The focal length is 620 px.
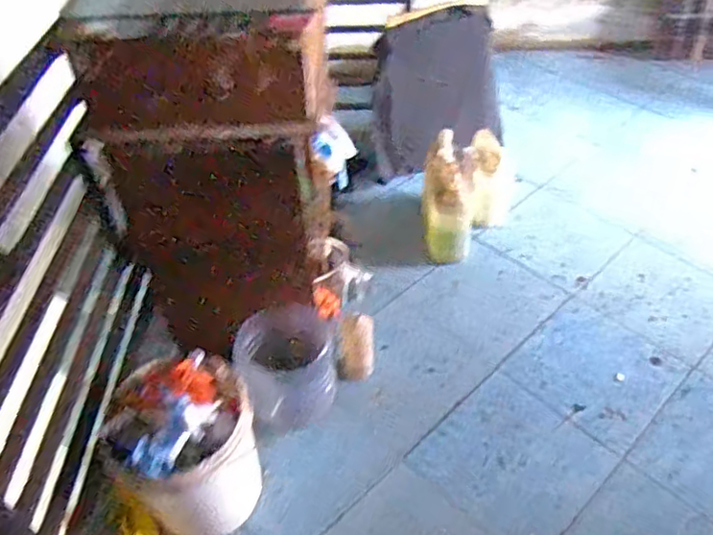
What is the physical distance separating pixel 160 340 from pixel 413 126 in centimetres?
123.8

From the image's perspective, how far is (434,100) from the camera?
2.26m

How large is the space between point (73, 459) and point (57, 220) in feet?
1.61

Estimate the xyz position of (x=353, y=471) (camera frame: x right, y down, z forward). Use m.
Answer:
(-0.007, 0.523, 1.585)

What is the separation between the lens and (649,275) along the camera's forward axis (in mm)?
1968

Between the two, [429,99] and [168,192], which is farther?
[429,99]

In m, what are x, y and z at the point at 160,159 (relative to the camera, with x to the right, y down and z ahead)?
(-0.454, -0.249, 1.427)

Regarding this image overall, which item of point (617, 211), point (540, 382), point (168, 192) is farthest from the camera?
point (617, 211)

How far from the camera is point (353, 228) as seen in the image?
231.1 centimetres

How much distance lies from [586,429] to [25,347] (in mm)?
1331

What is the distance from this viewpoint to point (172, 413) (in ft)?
4.13

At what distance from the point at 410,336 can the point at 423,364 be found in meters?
0.11

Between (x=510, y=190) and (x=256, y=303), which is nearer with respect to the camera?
(x=256, y=303)

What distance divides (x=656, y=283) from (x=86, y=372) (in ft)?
5.44

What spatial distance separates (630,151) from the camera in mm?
2446

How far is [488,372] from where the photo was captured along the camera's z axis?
5.773 ft

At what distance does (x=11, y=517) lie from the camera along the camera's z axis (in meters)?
1.13

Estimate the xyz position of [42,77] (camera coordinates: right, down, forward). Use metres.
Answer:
(-0.601, -0.364, 1.180)

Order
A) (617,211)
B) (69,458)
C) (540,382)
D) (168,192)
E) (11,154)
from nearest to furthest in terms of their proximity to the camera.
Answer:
1. (11,154)
2. (69,458)
3. (168,192)
4. (540,382)
5. (617,211)

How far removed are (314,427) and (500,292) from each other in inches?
29.61

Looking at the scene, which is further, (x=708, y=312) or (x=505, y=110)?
(x=505, y=110)

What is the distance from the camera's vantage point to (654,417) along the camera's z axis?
163.3 centimetres

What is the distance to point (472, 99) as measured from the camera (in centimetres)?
230.5
